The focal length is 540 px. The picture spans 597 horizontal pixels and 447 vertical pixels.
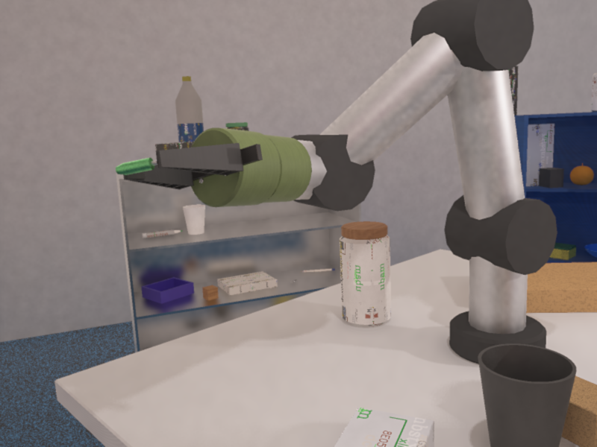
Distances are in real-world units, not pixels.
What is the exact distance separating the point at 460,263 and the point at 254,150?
757 millimetres

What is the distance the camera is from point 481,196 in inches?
24.95

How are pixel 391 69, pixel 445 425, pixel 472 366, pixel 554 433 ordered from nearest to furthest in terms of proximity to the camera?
pixel 554 433
pixel 445 425
pixel 391 69
pixel 472 366

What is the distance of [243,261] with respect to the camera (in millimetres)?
2063

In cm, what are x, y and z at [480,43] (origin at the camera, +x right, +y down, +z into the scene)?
(18.6, -18.4, 55.0)

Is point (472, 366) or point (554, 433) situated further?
point (472, 366)

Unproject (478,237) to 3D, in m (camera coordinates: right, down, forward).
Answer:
(0.216, 0.017, 0.645)

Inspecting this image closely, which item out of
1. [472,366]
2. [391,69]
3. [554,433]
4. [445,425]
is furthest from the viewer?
[472,366]

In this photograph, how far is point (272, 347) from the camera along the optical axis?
74.0 centimetres

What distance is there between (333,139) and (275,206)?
4.814ft

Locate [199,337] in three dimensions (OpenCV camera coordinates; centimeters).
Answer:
(-14.4, 16.7, 78.6)

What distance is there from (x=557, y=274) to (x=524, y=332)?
270 millimetres

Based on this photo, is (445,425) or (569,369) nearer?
(569,369)

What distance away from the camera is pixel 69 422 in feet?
7.657

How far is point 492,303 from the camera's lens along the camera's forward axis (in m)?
0.660

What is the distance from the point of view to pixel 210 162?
46.4cm

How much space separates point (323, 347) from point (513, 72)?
146.8 centimetres

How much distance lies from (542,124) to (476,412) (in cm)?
151.1

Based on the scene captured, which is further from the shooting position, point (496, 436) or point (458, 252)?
point (458, 252)

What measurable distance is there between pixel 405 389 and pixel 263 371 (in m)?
0.175

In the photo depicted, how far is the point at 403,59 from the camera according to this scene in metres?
0.608

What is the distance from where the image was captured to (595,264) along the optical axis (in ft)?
3.066

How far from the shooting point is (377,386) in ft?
2.031
